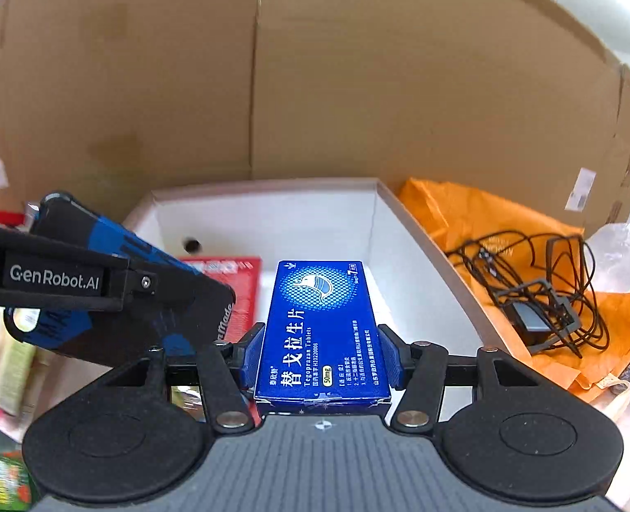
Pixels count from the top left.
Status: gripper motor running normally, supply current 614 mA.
(1) Camera distance of the point at (426, 117) in centimetres? A rough figure will do.
Solution: 32 cm
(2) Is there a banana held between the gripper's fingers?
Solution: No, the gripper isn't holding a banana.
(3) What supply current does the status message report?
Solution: The reported supply current is 614 mA.
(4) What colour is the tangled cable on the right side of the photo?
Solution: The tangled cable is black.
(5) How far off is the brown cardboard wall at (315, 84) from whoever took this picture in centimetres? A rough figure will do.
Solution: 29 cm
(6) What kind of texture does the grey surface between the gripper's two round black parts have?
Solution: It has a ribbed texture of parallel lines.
